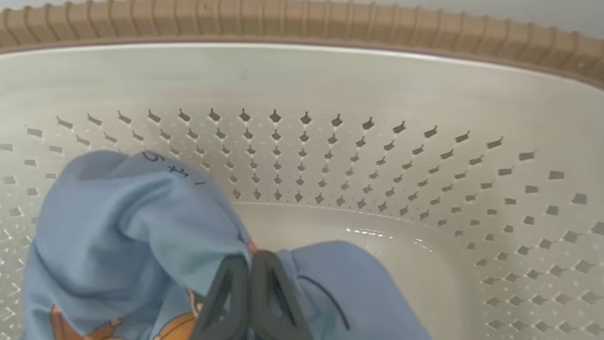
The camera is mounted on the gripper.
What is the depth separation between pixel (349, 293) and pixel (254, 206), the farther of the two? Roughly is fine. 5 inches behind.
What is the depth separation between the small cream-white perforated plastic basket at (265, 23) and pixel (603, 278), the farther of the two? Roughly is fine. 1 inch behind.
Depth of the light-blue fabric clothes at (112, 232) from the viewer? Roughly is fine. 4 inches.
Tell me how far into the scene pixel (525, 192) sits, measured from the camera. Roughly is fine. 6 inches, roughly.
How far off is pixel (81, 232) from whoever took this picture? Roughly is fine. Pixel (81, 232) sits about 4 inches away.
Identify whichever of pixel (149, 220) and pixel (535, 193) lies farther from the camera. Pixel (535, 193) is deeper.
